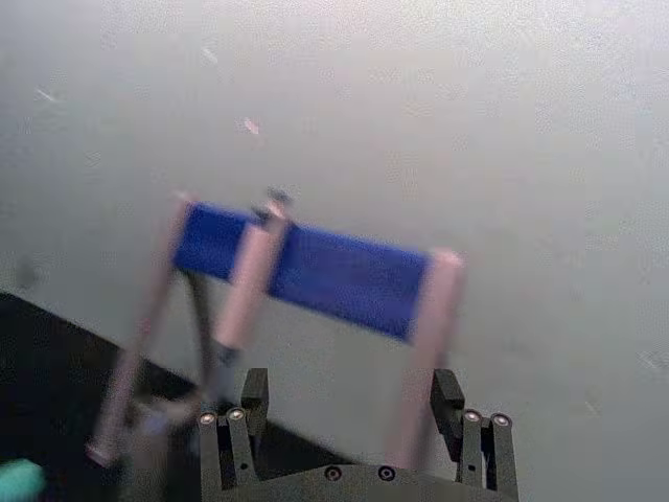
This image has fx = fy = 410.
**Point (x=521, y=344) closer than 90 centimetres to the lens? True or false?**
True

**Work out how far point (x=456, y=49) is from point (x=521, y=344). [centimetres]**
The Euclidean distance from point (x=456, y=49) to point (x=521, y=344) measures 28.8 centimetres.

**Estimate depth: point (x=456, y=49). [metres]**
The depth of point (x=456, y=49) is 0.391 metres.

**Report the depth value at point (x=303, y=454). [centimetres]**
The range from the camera to point (x=303, y=454) is 46.9 centimetres.

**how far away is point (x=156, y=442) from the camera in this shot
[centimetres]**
The distance between the lens and point (x=156, y=442) is 44.5 centimetres.

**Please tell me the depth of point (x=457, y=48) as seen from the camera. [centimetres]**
The estimated depth of point (x=457, y=48) from the camera is 39.1 centimetres.

